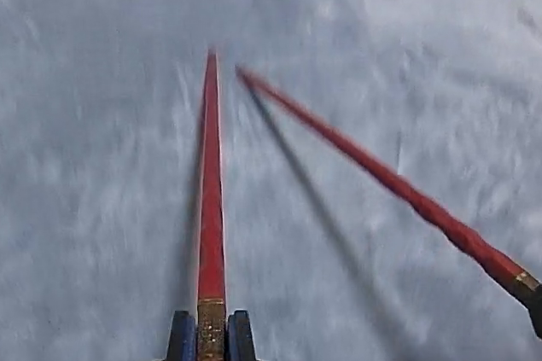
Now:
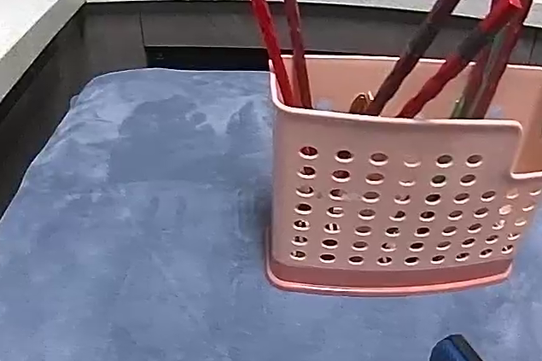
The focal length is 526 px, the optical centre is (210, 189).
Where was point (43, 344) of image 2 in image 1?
out of view
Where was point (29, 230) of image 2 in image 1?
out of view
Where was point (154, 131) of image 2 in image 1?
out of view
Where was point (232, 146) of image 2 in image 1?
out of view
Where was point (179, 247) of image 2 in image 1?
out of view
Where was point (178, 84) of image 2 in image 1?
out of view
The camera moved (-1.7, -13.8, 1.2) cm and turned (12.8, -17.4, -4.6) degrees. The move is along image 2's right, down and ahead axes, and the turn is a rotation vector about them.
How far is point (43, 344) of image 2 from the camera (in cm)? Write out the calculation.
Match in image 1: out of view, so can't triangulate
Depth ≈ 32.9 cm
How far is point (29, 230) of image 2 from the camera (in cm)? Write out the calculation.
Match in image 1: out of view, so can't triangulate
Depth ≈ 40.6 cm
